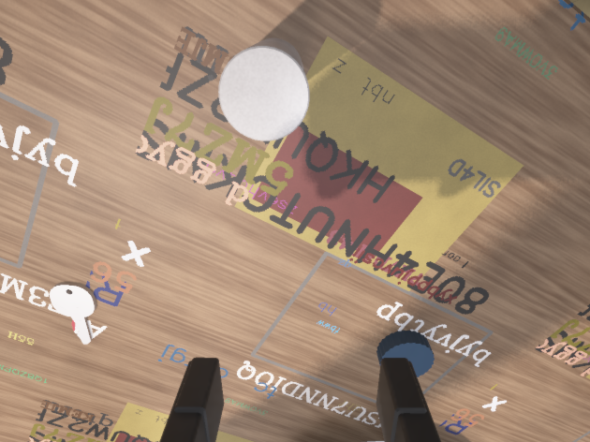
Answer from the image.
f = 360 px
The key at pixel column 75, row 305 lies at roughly 9.2 inches from the camera.
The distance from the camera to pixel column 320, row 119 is 7.1 inches.
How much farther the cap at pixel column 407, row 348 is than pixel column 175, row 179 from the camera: 1.9 inches.
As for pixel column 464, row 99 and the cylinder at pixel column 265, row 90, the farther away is pixel column 464, row 99.
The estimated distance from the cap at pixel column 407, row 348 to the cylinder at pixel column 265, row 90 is 8.1 inches.
